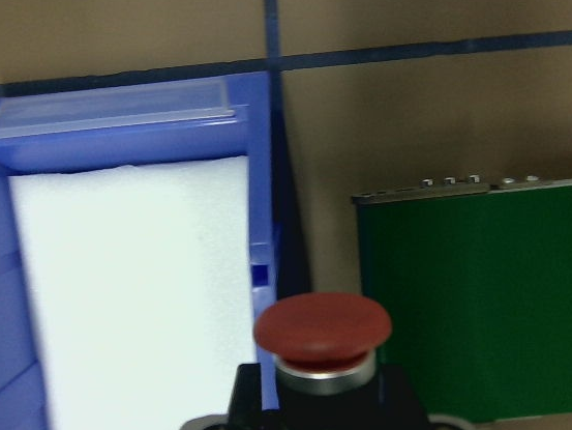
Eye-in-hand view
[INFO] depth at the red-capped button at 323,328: 14 cm.
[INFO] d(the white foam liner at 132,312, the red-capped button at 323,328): 24 cm.
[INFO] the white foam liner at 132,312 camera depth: 35 cm.
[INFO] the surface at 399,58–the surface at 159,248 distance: 22 cm.
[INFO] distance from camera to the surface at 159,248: 34 cm.
